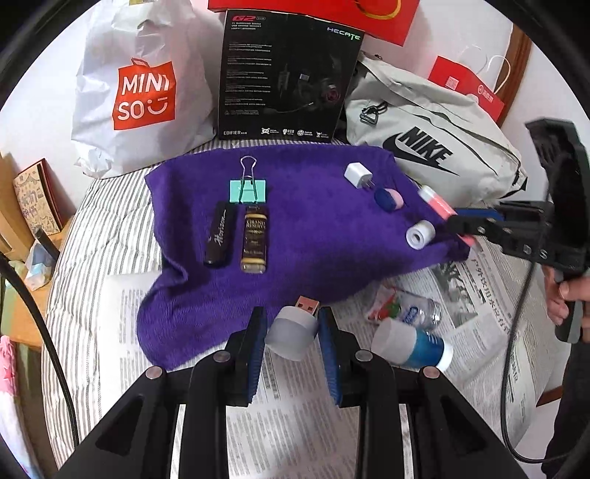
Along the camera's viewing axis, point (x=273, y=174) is 29 cm out.
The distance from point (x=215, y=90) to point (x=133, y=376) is 39 cm.
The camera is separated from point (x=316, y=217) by 26 cm.
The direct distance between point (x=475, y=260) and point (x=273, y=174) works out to 33 cm.
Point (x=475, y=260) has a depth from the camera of 27 cm.
